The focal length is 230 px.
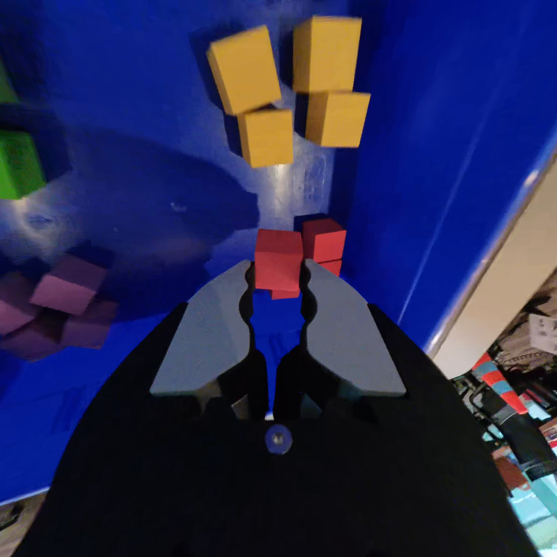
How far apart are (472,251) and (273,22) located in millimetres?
151

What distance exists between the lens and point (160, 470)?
4.5 centimetres

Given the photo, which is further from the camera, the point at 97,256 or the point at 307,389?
the point at 97,256

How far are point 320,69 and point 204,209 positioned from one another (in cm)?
10.1

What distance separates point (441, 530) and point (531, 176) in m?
0.119

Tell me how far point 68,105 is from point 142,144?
32mm

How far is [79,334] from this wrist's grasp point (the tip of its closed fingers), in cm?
14.4

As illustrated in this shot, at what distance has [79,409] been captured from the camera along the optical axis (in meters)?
0.149

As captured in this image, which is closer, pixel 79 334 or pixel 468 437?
pixel 468 437

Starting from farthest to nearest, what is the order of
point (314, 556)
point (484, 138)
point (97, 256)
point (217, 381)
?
point (97, 256) > point (484, 138) > point (217, 381) > point (314, 556)

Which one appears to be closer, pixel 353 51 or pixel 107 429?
pixel 107 429

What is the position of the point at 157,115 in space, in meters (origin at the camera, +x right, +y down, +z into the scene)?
(-0.065, -0.088, 0.125)

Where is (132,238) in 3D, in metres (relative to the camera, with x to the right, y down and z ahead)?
(-0.099, -0.028, 0.159)

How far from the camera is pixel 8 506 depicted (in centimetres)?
166.3

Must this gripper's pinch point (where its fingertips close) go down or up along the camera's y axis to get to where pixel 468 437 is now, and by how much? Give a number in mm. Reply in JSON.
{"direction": "down", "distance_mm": 45}

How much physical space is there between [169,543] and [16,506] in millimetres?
2970

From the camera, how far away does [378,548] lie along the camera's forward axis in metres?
0.037

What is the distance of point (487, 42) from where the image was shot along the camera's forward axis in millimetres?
90

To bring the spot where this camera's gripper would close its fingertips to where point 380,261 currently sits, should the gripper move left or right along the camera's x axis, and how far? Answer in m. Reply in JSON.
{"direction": "right", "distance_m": 0.078}

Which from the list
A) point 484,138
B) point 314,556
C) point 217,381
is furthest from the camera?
point 484,138

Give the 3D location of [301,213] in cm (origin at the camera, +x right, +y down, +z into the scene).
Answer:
(1.8, -5.1, 18.5)

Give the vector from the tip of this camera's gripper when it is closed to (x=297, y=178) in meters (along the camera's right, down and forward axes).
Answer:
(0.014, -0.063, 0.023)

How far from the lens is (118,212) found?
5.81 inches

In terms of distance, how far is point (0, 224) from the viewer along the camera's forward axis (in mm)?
134

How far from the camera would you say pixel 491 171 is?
100 millimetres

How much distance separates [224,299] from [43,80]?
131 mm

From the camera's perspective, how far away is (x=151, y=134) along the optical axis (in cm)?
13.0
